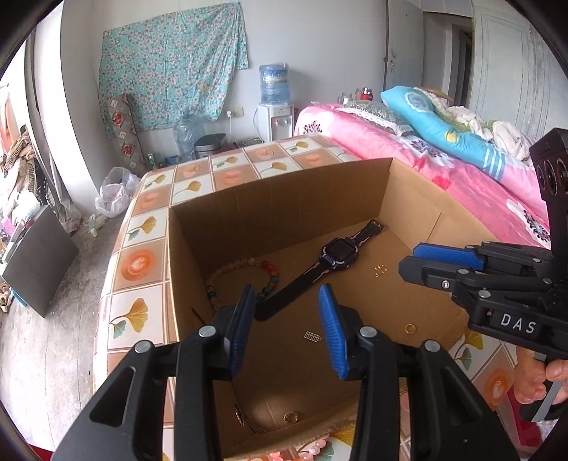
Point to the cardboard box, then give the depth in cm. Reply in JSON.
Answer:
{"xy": [277, 198], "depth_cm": 25.2}

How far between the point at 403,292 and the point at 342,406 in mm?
160

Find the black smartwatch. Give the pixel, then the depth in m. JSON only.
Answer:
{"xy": [337, 254], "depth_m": 0.280}

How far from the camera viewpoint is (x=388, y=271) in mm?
271

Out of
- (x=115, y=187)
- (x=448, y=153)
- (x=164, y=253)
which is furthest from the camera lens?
(x=115, y=187)

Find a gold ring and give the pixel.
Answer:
[410, 328]

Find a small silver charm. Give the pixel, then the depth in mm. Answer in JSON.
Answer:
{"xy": [313, 336], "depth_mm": 216}

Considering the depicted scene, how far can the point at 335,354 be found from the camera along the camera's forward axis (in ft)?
0.253

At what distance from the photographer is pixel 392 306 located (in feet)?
0.768

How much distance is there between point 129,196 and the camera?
1.234 meters

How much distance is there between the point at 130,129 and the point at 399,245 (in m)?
1.952

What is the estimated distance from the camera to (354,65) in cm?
162.1

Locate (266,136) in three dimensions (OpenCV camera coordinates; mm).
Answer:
(-160, -941, 1842)

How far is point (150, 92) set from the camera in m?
1.260

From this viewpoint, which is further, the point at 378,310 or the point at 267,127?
the point at 267,127

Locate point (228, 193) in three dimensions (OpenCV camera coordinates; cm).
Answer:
(-5.9, -4.9, 22.4)

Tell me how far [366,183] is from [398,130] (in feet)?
1.471

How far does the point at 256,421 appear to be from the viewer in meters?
0.152

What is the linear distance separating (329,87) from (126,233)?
86.57 inches

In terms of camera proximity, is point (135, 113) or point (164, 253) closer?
point (164, 253)

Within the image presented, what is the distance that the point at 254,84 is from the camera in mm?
1587
